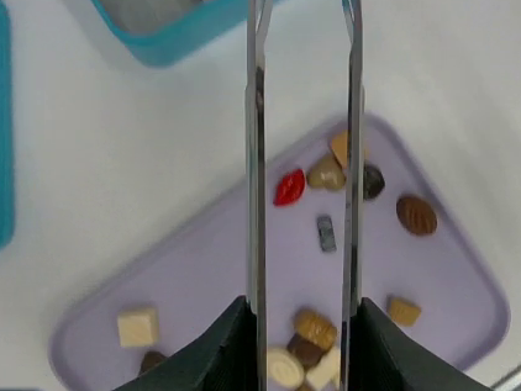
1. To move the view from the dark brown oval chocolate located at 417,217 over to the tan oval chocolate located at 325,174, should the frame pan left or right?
left
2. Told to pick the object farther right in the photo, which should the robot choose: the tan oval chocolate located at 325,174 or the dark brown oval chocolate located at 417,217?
the dark brown oval chocolate
